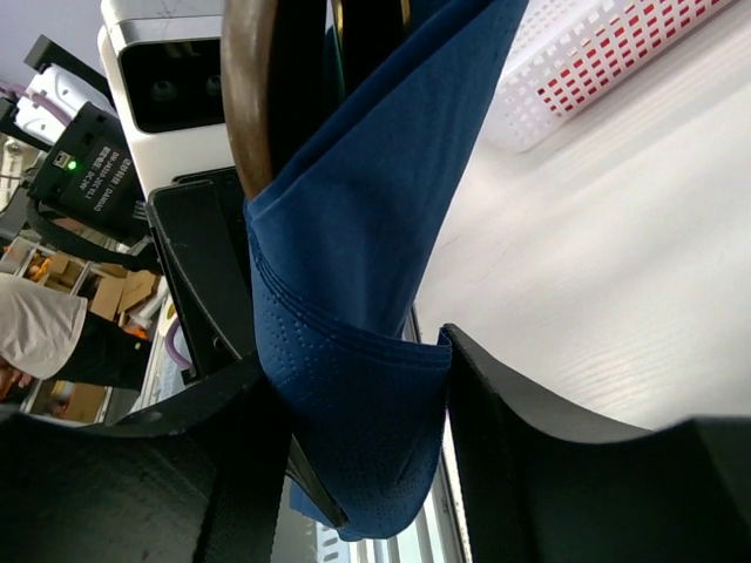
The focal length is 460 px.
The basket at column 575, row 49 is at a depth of 33.3 cm.
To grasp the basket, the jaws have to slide right.
